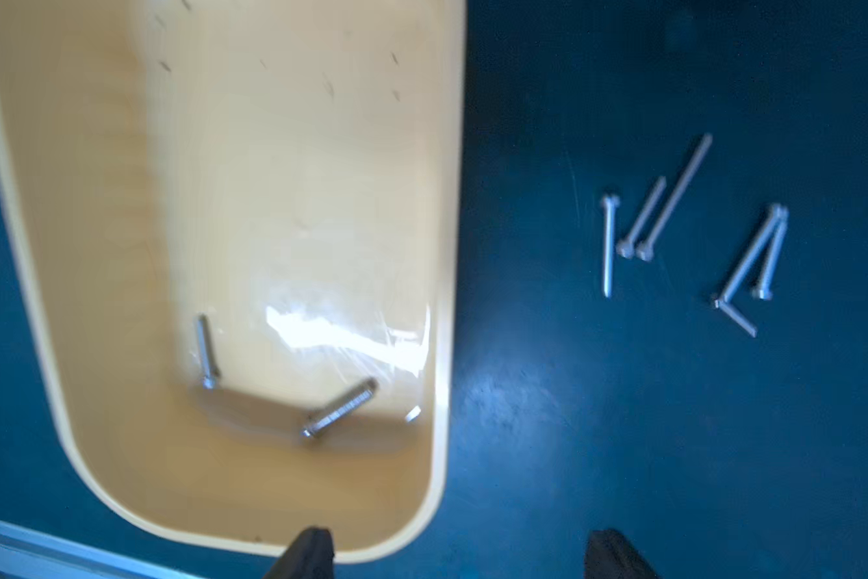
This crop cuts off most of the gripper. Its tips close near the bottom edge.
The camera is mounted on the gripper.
**Question:** The thin screw @ (707, 139), relative to the gripper: left side or right side? Return JSON.
**Answer:** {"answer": "right"}

**Question:** How much up-down offset separates the thin screw @ (707, 139) from the TCP's approach line in the tool frame, in centimetres? Return JSON. Count up as positive.
**Answer:** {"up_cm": 6.4}

**Question:** How far ahead, along the approach direction, is the thin screw @ (707, 139) from the gripper fingers, in centimetres? Return JSON.
**Answer:** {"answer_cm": 14.2}

